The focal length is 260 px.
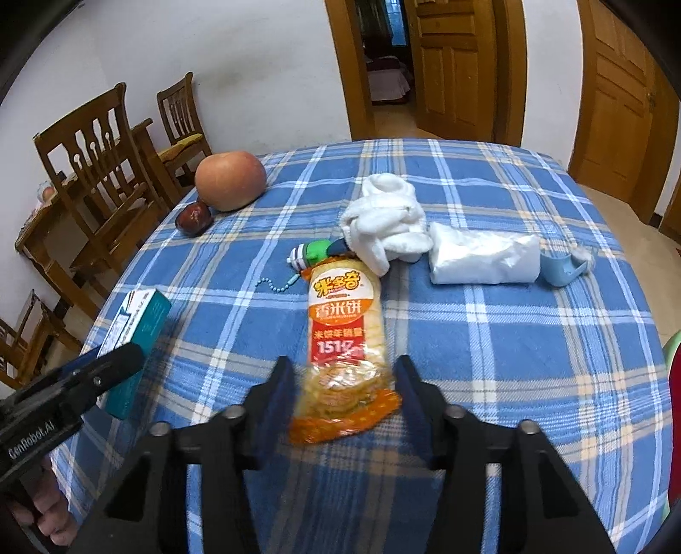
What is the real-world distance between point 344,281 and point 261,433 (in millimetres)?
88

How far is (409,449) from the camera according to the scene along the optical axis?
0.101 meters

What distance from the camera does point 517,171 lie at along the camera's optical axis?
222 millimetres

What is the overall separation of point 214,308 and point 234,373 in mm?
58

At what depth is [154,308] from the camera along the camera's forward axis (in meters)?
0.138

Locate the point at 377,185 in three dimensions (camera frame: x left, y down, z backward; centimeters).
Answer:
(-2.2, -6.7, -14.8)

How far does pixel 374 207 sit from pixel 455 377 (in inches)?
3.87

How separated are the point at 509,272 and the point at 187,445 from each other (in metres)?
0.176

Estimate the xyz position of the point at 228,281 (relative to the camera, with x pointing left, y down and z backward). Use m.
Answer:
(0.087, -0.012, -0.188)

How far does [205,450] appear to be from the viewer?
57mm

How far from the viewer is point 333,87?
1.079 m

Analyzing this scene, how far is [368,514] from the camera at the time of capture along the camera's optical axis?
0.084 m

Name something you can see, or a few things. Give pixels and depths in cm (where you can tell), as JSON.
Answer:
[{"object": "bead chain", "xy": [310, 253]}, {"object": "white plastic bag", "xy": [483, 255], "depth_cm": 13.2}, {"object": "orange rice-cracker packet", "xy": [347, 341], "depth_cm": 11.8}, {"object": "blue cup", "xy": [561, 268], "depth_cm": 11.8}]

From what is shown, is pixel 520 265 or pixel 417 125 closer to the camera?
pixel 520 265

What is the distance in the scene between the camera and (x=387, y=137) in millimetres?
1776

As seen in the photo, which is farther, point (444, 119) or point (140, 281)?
point (444, 119)

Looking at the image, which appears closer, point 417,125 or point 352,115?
point 352,115

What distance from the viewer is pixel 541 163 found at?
23.1 cm
